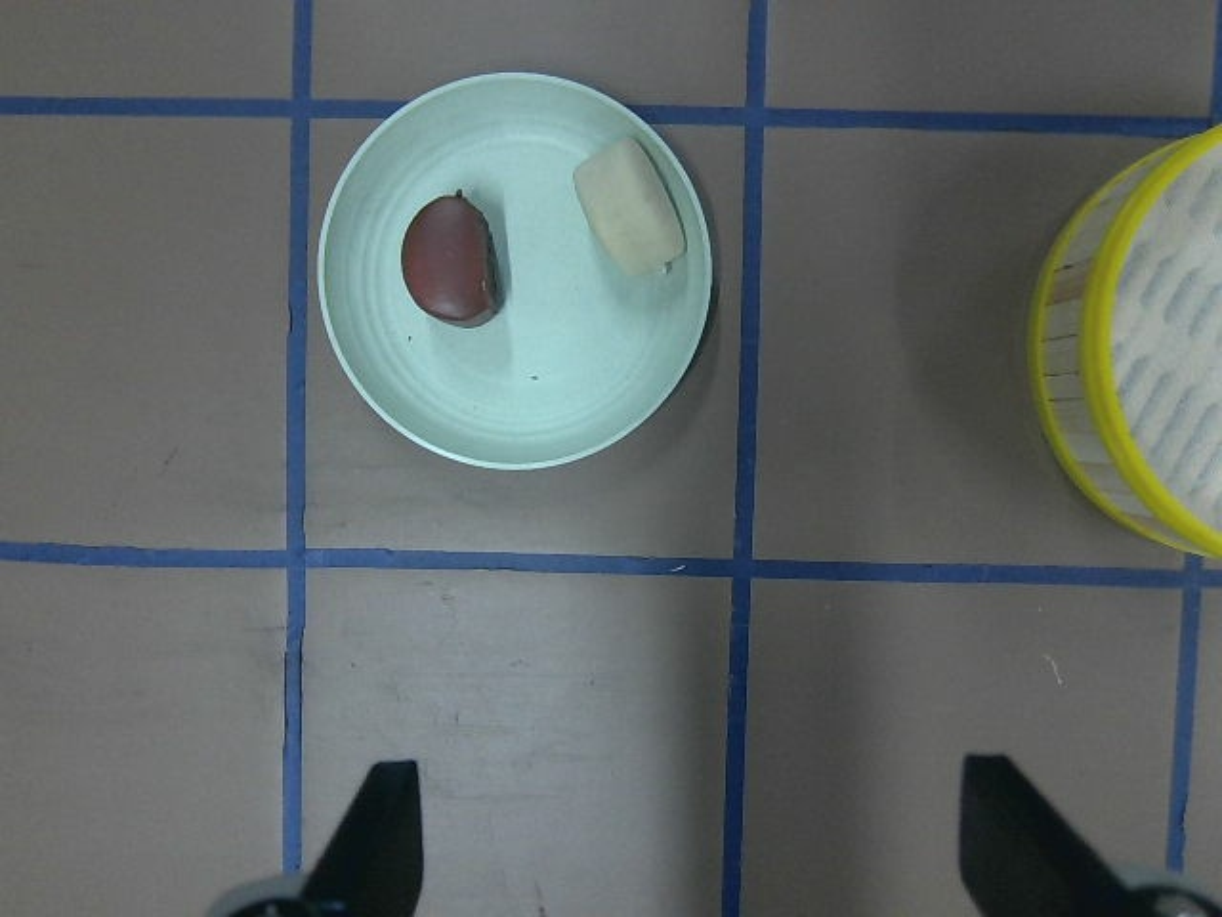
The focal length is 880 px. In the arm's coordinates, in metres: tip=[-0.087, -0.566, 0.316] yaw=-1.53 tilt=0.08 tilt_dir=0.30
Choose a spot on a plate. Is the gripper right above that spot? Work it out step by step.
Plate: at (587, 344)
Where the gripper would land: (652, 551)
Offset right in the image ≈ -0.034 m
Offset up in the image ≈ 0.111 m
Image right, in the arm's axes = (cos(yaw), sin(yaw)) = (cos(-1.53), sin(-1.53)) = (0.041, -0.999)
Image up, in the arm's axes = (-sin(yaw), cos(yaw)) = (0.999, 0.041)
Move = offset right * image right + offset up * image up = -0.034 * (0.041, -0.999) + 0.111 * (0.999, 0.041) = (0.109, 0.039) m
Target = tip + move = (-0.087, -0.566) + (0.109, 0.039) = (0.022, -0.527) m
Length of the move = sqrt(0.109^2 + 0.039^2) = 0.116 m
Lined up (within 0.02 m)? 0.116 >= 0.02, so no
